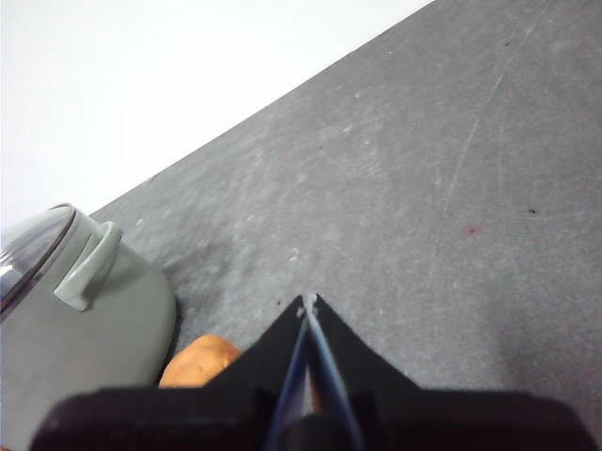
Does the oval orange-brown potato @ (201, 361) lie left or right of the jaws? Left
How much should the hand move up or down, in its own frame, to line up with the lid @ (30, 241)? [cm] 9.4cm down
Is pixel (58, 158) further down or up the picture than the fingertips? Up
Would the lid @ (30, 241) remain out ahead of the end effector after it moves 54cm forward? No
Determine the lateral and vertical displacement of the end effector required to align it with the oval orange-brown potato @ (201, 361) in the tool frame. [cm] 6.4cm to the left; 9.9cm down
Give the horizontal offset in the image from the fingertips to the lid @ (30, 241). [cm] 27.0cm to the left
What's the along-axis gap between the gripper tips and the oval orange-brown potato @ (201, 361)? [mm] 96mm
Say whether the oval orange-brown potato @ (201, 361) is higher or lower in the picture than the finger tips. Lower
